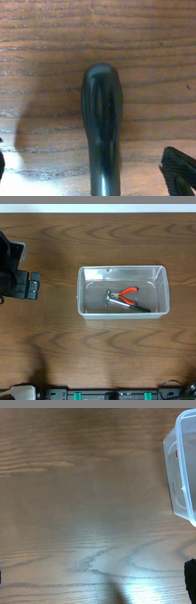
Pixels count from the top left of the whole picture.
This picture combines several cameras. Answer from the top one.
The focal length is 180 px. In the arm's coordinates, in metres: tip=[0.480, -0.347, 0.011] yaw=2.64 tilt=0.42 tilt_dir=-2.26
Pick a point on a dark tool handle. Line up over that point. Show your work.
Dark tool handle: pixel (102, 109)
Going straight down, the gripper lands at: (78, 151)
Gap right in the image ≈ 0.011 m
Gap up in the image ≈ 0.029 m
Image right, in the arm's axes = (cos(yaw), sin(yaw)) = (cos(2.64), sin(2.64)) = (-0.877, 0.481)
Image up, in the arm's axes = (-sin(yaw), cos(yaw)) = (-0.481, -0.877)
Move = gap right · image right + gap up · image up = 0.011 · (-0.877, 0.481) + 0.029 · (-0.481, -0.877) = (-0.024, -0.020) m
Goal = tip + move = (0.480, -0.347) + (-0.024, -0.020) = (0.456, -0.367) m
Length of the move = √((-0.024)² + (-0.020)²) = 0.031 m
Lined up already (within 0.02 m)? 0.031 ≥ 0.02, so no
